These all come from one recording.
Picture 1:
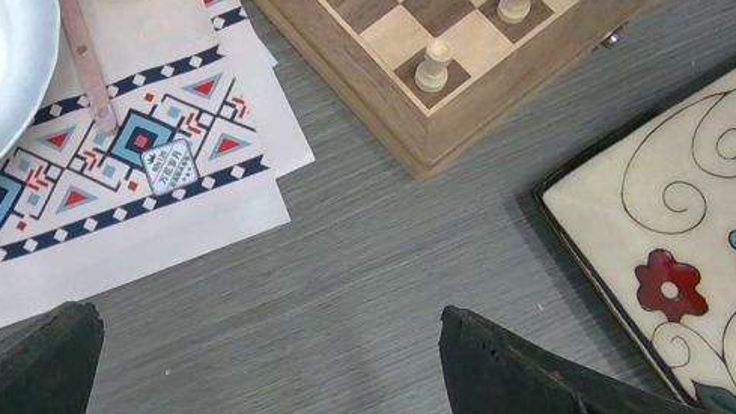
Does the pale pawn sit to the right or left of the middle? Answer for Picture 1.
right
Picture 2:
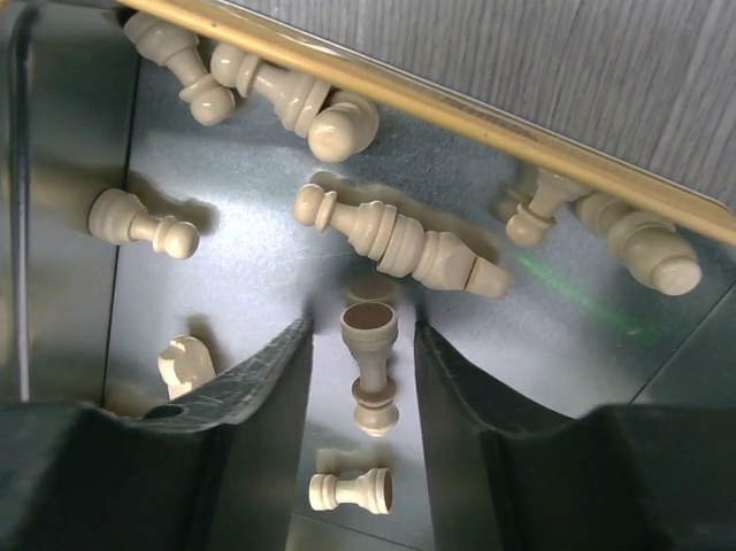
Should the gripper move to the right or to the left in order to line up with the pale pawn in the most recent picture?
left
